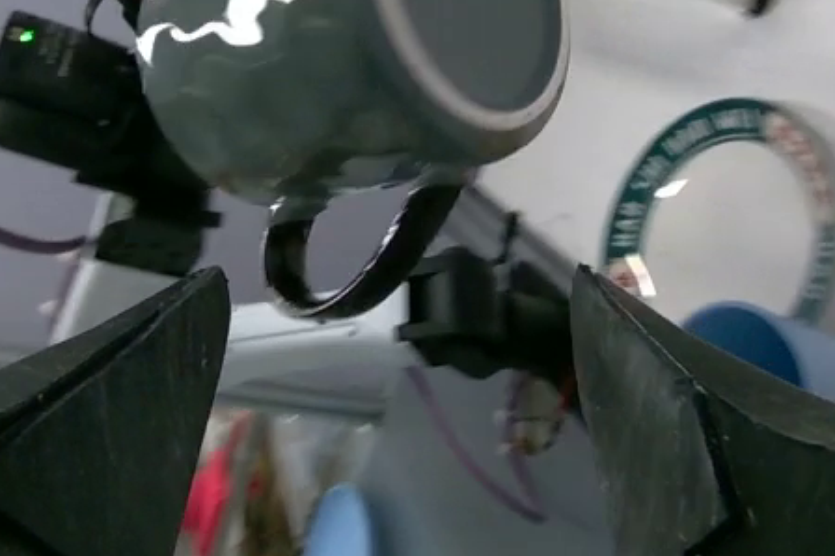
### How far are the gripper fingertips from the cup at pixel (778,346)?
Around 24.1 centimetres, I'd say.

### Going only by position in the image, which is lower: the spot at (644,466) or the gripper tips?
The spot at (644,466) is lower in the image.

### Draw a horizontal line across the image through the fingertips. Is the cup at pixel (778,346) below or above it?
In the image, the cup at pixel (778,346) is below the fingertips.

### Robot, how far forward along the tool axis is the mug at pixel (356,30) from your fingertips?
Approximately 3.4 centimetres.

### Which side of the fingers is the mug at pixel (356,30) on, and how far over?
Around 0.8 centimetres to the left.

